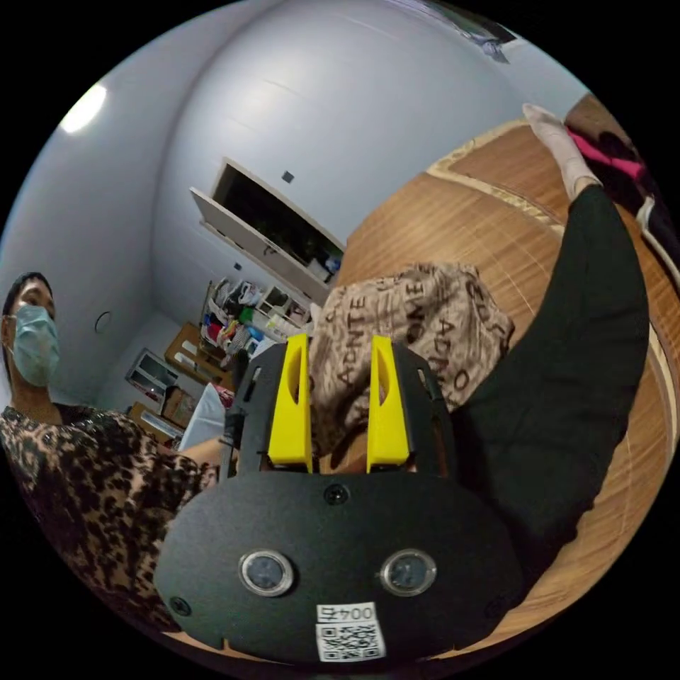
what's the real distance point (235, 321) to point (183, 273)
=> 1.82 metres.
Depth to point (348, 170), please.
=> 1.49 metres.
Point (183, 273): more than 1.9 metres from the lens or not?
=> Yep.
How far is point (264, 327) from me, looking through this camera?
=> 2.91 metres.
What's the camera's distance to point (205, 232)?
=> 2.29 metres.
